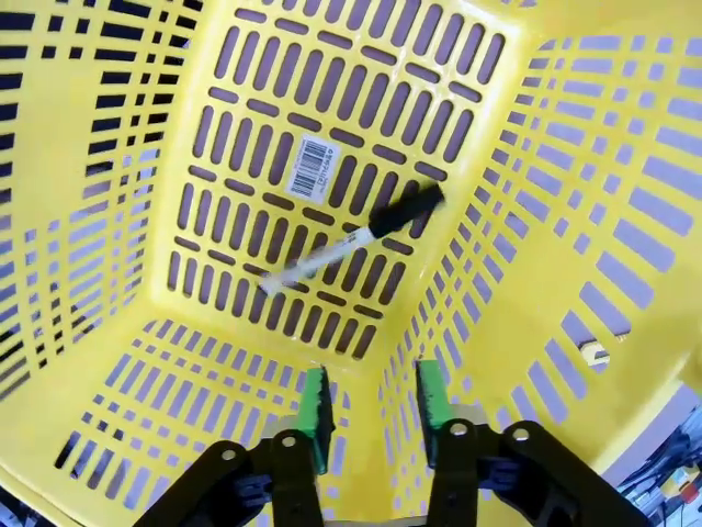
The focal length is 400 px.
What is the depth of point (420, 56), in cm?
20.9
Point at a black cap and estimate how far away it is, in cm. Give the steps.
Location: (391, 219)
Edges: (369, 229), (441, 193)
Span in the image = sqrt((441 - 369)^2 + (229 - 193)^2) = 80 px
Real span: about 5.0 cm
Distance = focal length * real span / span in the image = 400 * 5.0 / 80 = 25.0 cm
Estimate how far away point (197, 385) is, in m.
0.245
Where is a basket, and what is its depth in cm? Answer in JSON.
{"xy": [157, 118], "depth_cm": 20.6}
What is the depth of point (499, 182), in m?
0.206
